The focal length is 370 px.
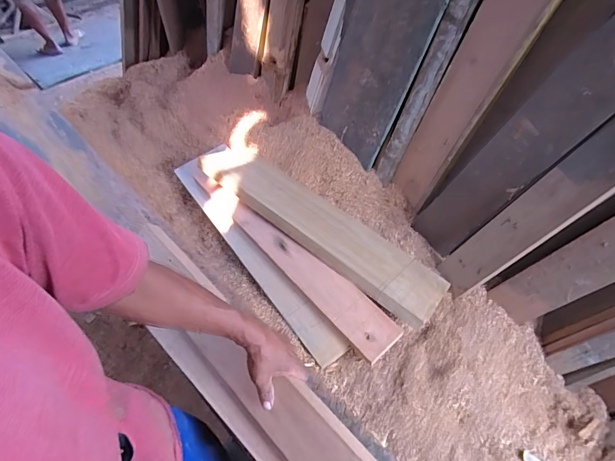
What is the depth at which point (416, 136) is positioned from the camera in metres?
1.01

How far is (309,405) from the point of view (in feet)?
1.93

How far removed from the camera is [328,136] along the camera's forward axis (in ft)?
4.08

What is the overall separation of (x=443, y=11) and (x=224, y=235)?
79.5cm

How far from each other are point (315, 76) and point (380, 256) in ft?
2.41

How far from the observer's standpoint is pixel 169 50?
5.830ft

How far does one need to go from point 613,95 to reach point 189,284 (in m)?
0.77

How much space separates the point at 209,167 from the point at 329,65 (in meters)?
0.52

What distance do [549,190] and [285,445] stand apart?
701mm

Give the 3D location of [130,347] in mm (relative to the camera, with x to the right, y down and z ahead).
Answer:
(-645, 430, 1386)

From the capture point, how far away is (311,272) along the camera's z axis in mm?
950

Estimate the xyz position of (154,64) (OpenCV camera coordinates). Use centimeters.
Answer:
(-71.0, -77.3, 176.1)

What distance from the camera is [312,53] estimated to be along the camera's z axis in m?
1.32

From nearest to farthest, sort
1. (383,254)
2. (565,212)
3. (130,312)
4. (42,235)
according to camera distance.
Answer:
1. (42,235)
2. (130,312)
3. (565,212)
4. (383,254)

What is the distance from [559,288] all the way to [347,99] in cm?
77.9

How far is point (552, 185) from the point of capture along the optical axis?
0.74 m

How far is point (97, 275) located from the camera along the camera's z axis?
14.63 inches

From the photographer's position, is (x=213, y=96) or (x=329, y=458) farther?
(x=213, y=96)

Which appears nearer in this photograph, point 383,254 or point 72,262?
point 72,262

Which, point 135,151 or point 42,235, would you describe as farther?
point 135,151

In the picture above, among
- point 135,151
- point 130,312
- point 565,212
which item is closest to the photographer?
point 130,312

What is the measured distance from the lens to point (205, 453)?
0.72 meters

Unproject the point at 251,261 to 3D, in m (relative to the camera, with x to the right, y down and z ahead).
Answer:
(-0.155, 0.087, 1.043)
